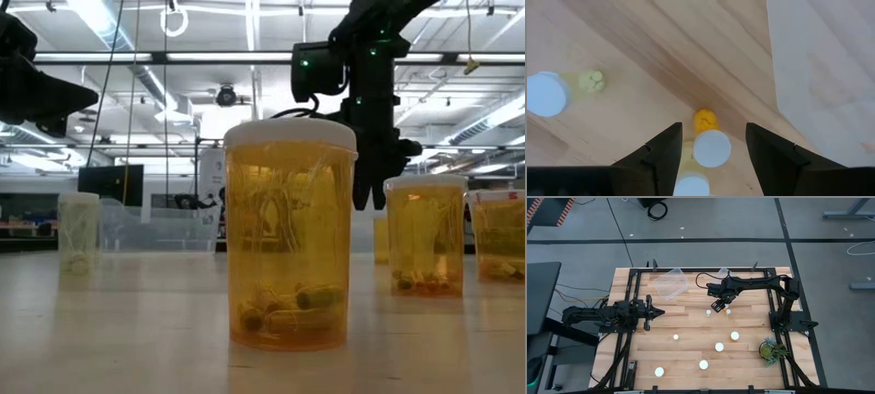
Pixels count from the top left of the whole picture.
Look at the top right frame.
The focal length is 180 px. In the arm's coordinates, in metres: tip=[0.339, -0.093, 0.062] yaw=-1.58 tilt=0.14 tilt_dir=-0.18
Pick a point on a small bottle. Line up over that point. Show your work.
Small bottle: pixel (711, 148)
Spot straight below the gripper: (708, 101)
Gap right in the image ≈ -0.001 m
Gap up in the image ≈ -0.018 m
Image right, in the arm's axes = (cos(yaw), sin(yaw)) = (cos(-1.58), sin(-1.58)) = (-0.009, -1.000)
Image up, in the arm's axes = (-sin(yaw), cos(yaw)) = (1.000, -0.009)
Move = gap right × image right + gap up × image up = -0.001 × (-0.009, -1.000) + (-0.018) × (1.000, -0.009) = (-0.018, 0.001) m
New position = tip + move = (0.339, -0.093) + (-0.018, 0.001) = (0.321, -0.092) m
Distance to move = √((-0.018)² + 0.001²) = 0.018 m
Already lined up (within 0.02 m)? 0.018 < 0.02, so yes
